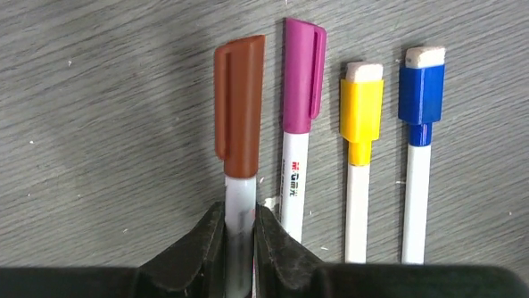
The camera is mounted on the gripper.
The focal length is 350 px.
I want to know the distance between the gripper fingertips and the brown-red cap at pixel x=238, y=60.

About 7.4 cm.

